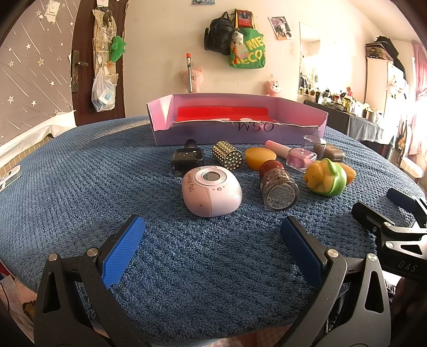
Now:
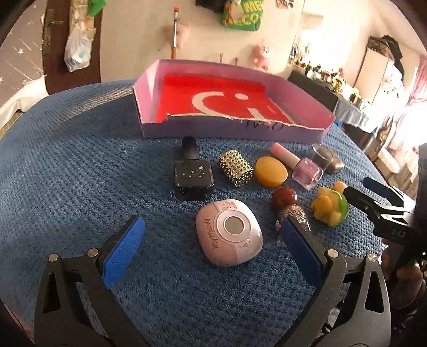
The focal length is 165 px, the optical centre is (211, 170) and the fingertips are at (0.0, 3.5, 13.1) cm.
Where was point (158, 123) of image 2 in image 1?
[166, 130]
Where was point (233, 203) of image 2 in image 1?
[215, 166]
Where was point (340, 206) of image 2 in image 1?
[332, 169]
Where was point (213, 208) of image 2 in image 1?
[196, 169]
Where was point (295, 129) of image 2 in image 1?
[288, 128]
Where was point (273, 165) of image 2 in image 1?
[262, 151]
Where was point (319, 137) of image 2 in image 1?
[316, 135]
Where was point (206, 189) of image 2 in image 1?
[196, 163]
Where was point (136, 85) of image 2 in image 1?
[150, 103]
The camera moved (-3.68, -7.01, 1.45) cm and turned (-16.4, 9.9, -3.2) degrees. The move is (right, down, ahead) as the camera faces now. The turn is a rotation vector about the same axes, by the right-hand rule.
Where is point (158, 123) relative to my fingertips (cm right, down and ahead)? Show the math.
Match in image 1: (166, 130)
Lens distortion: small
With the camera's turn undone = (166, 130) rotated by (16.4, -9.9, 3.2) degrees = (129, 65)
Shift in y = 65 - 123 = -58 px
Pixels from centre = 65 - 170 = -105 px
Depth = (focal length · move down - pixels from centre · move ahead) / shift = (165 · (-7.01) - (-105) · 1.45) / (-58) = (-1156.65 - (-152.25)) / (-58) = -1004.4 / (-58) = 17.3 cm
Right of the camera ≈ -6.0 cm
Down from the camera ≈ -5.3 cm
From the fingertips = (right, down, depth) - fingertips = (-6.0, -5.3, 17.3) - (0.0, 3.5, 13.1) = (-6.0, -8.8, 4.2) cm
If I closed now, would that point be between the fingertips? no
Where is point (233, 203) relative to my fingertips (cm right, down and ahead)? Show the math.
Match in image 1: (215, 166)
Lens distortion: small
With the camera's turn undone = (215, 166) rotated by (16.4, -9.9, 3.2) degrees = (187, 116)
Shift in y = 116 - 203 = -87 px
Pixels from centre = 116 - 170 = -54 px
Depth = (focal length · move down - pixels from centre · move ahead) / shift = (165 · (-7.01) - (-54) · 1.45) / (-87) = (-1156.65 - (-78.3)) / (-87) = -1078.35 / (-87) = 12.4 cm
Right of the camera = (x - centre x) · depth / focal length = (233 - 211) · 12.4 / 165 = 1.7 cm
Down from the camera = (y - centre y) · depth / focal length = (203 - 170) · 12.4 / 165 = 2.5 cm
From the fingertips = (right, down, depth) - fingertips = (1.7, 2.5, 12.4) - (0.0, 3.5, 13.1) = (1.7, -1.0, -0.7) cm
If I closed now, would that point be between the fingertips? maybe
